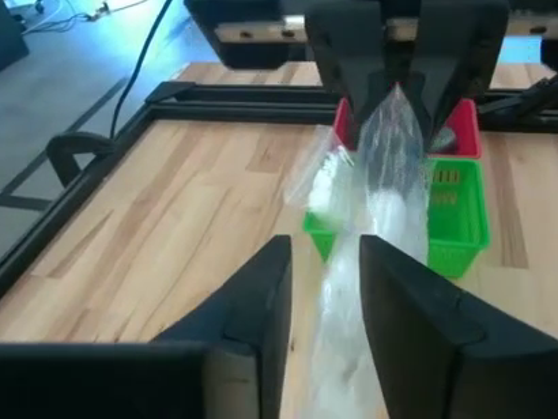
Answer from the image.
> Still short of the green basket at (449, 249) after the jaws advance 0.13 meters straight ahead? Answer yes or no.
yes
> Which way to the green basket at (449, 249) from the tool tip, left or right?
It's right for the green basket at (449, 249).
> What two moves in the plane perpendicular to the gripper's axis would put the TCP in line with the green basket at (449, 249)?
It's 0.118 meters right and 0.121 meters down in the gripper's frame.
